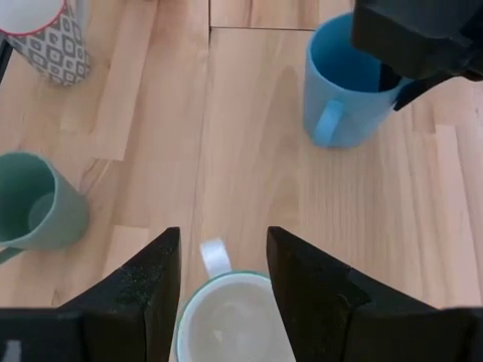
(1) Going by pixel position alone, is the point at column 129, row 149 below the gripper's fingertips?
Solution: No.
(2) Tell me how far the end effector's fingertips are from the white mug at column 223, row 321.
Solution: 0.121 m from the fingertips.
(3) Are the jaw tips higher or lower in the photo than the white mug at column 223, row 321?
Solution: The jaw tips are higher in the photo.
